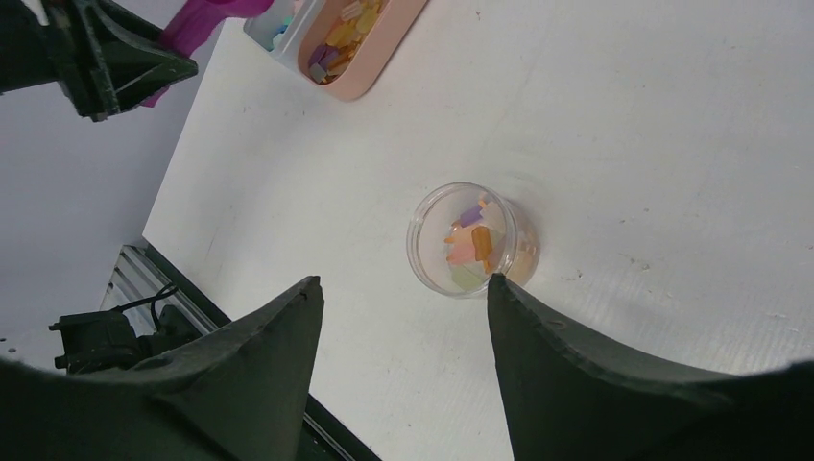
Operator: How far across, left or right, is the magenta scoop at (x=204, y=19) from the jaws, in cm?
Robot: left 16.6
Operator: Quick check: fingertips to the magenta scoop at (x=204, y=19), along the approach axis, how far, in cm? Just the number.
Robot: 27.0
